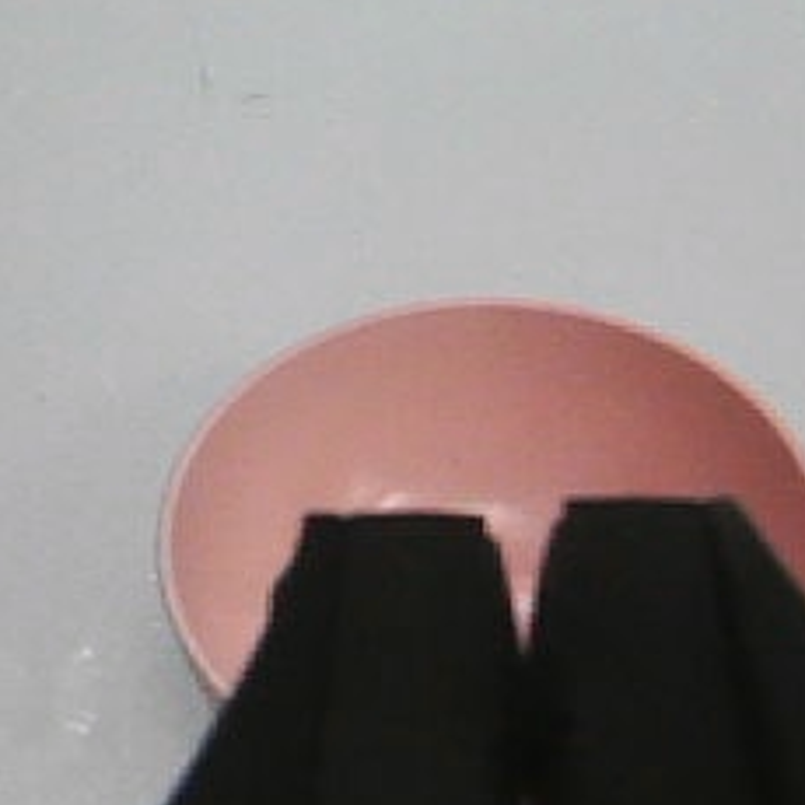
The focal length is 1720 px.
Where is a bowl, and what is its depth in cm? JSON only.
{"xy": [498, 414], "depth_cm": 40.4}
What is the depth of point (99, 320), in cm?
48.2
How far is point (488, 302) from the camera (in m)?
0.400
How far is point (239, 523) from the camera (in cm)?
37.8
